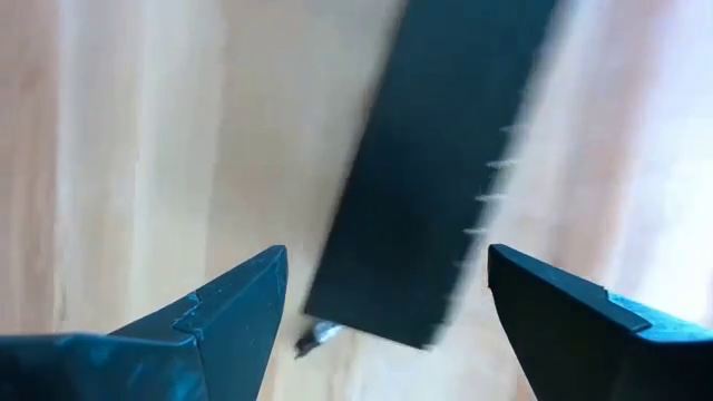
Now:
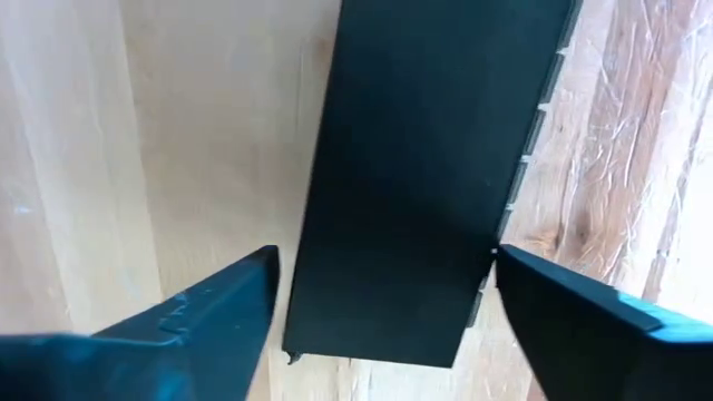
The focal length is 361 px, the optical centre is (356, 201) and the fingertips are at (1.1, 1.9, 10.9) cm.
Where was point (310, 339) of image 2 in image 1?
[330, 309]
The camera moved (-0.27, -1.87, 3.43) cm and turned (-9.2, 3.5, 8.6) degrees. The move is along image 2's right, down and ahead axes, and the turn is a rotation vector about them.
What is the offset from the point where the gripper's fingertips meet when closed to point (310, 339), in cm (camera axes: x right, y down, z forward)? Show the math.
In image 1: (330, 309)
Lens distortion: small
With the camera's turn undone = (330, 309) rotated by (9.2, -3.5, -8.6) degrees = (321, 253)
Disparity in y = 253 - 339 = -86 px
Pixels from centre = 253 - 201 = 52 px
Depth = (focal length * move down - pixels from centre * move ahead) / disparity = (361 * (-1.87) - 52 * 3.43) / (-86) = (-675.07 - 178.36) / (-86) = -853.43 / (-86) = 9.9 cm
Right of the camera = (x - centre x) * depth / focal length = (310 - 356) * 9.9 / 361 = -1.3 cm
Down from the camera = (y - centre y) * depth / focal length = (339 - 201) * 9.9 / 361 = 3.8 cm
Offset = (right, down, depth) - fingertips = (-1.3, 3.8, 9.9) - (1.1, 1.9, 10.9) = (-2.4, 1.9, -1.0) cm
Between the fingers? maybe
